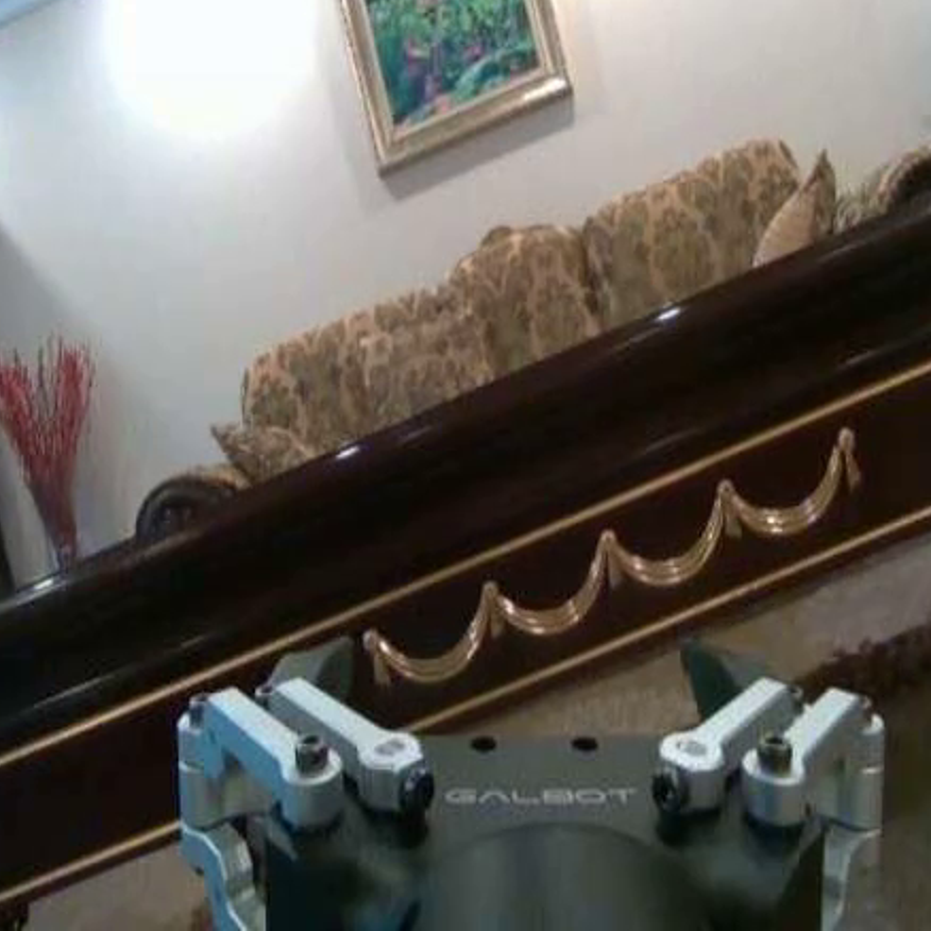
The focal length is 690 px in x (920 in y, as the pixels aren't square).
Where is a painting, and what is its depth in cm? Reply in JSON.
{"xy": [455, 43], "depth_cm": 268.8}
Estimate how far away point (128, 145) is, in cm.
274.0
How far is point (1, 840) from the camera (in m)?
0.634
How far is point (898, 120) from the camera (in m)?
2.616
